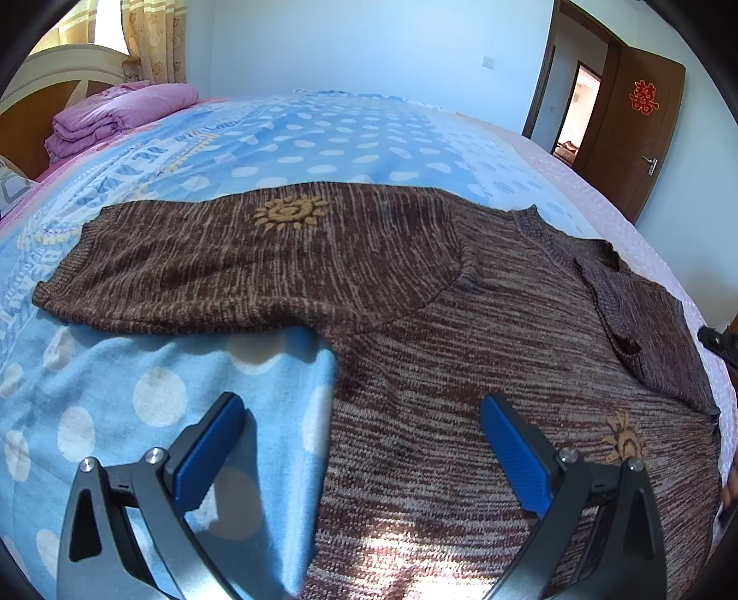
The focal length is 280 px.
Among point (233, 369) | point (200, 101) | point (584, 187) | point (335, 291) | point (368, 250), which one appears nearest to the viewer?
point (233, 369)

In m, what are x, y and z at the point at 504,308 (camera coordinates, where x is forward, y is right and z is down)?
(0.145, 0.080, -0.003)

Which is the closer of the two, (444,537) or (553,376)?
(444,537)

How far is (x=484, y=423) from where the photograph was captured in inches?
3.79

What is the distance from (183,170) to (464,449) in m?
0.36

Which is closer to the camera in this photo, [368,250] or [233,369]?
[233,369]

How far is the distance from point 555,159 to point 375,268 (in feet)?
3.30

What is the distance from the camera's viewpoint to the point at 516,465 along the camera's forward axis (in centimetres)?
7.0

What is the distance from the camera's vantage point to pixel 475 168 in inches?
12.60

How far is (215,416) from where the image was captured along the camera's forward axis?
8.2 cm

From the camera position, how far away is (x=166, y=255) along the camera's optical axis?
14.7cm

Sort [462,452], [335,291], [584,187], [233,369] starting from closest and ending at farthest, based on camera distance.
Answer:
[462,452]
[233,369]
[335,291]
[584,187]

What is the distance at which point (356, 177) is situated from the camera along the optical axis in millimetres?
245

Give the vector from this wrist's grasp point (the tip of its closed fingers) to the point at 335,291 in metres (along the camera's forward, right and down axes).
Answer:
(0.008, -0.013, -0.046)

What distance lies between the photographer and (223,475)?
81 millimetres

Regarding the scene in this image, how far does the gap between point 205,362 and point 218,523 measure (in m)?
0.07

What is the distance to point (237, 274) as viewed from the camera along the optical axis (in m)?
0.15

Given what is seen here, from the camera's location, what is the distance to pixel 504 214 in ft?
0.74

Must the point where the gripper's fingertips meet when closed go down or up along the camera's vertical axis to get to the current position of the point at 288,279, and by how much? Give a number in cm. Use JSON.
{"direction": "up", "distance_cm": 5.3}

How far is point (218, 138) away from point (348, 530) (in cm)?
46.6

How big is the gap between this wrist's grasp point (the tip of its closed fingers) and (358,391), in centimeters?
2.8

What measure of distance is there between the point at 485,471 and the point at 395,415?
4.2cm

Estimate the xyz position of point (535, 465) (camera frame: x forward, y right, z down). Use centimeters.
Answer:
(6.0, 4.9, 4.2)

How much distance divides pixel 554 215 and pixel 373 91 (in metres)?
1.90

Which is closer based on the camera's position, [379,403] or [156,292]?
[379,403]

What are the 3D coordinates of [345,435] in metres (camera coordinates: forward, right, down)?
(0.092, -0.005, 0.042)

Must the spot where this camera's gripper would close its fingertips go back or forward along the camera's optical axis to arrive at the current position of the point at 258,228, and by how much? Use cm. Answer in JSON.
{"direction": "forward", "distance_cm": 4.1}
